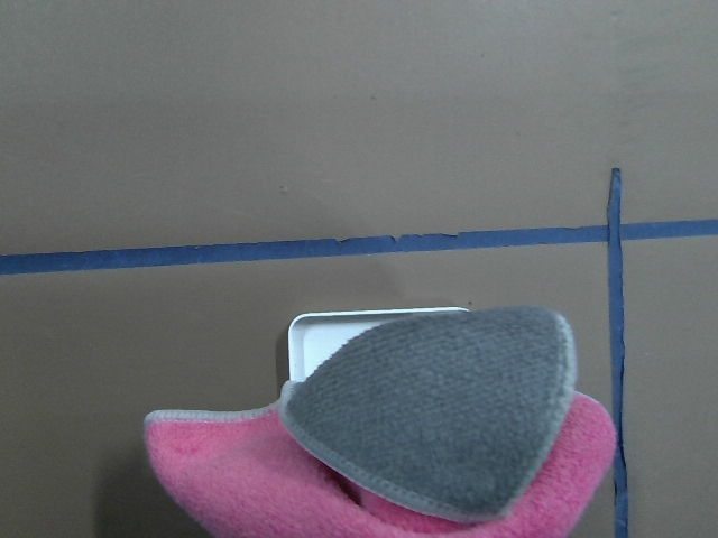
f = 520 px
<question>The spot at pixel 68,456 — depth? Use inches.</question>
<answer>10.9 in</answer>
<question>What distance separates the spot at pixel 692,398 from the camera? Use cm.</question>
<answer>33.0 cm</answer>
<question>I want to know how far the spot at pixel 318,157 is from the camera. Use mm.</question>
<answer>287 mm</answer>
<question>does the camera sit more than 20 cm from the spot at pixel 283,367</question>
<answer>Yes</answer>
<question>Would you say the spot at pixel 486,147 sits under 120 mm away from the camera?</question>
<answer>No</answer>
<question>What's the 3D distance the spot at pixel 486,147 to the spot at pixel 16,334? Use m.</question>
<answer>0.273 m</answer>
